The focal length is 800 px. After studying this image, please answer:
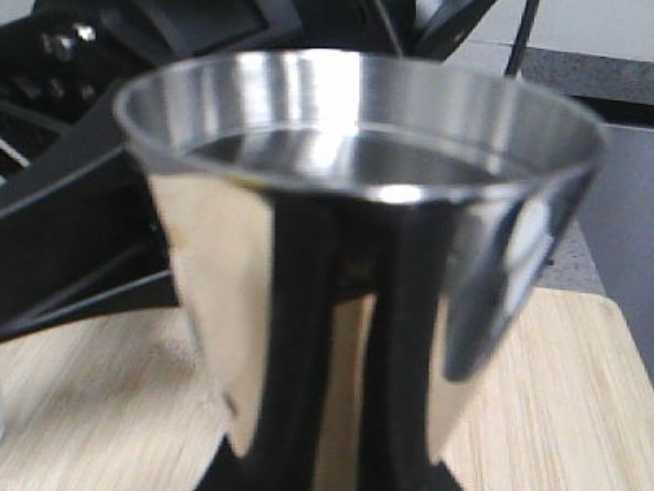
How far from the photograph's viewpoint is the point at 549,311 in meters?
0.295

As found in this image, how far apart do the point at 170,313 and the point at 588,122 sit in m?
0.208

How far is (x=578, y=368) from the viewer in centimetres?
26.5

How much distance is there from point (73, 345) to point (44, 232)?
0.095 m

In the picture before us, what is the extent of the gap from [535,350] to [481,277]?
21.7cm

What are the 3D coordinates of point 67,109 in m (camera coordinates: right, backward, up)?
(-0.072, -0.223, 0.038)

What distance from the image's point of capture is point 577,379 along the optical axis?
259 millimetres

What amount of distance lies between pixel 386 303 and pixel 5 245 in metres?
0.119

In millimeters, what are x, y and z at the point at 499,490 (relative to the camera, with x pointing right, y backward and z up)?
(46, -213, -66)

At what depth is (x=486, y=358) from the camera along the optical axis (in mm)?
79

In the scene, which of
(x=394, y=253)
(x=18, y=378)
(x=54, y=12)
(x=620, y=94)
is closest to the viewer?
(x=394, y=253)

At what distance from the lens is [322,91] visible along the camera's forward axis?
103 millimetres

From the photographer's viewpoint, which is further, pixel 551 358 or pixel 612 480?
pixel 551 358

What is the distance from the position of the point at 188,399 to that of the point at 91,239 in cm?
7.4

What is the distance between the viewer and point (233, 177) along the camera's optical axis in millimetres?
61

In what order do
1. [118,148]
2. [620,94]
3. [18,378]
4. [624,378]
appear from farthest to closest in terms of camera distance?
1. [620,94]
2. [624,378]
3. [18,378]
4. [118,148]

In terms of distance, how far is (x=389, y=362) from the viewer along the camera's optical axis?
0.225 feet

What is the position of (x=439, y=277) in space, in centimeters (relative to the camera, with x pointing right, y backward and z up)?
(0.9, -6.4, -0.3)

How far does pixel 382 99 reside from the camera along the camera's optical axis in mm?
104

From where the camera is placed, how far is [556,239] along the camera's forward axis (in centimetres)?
7.3

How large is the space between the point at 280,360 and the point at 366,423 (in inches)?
0.42

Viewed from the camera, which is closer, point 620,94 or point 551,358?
point 551,358

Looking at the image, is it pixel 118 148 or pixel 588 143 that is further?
pixel 118 148
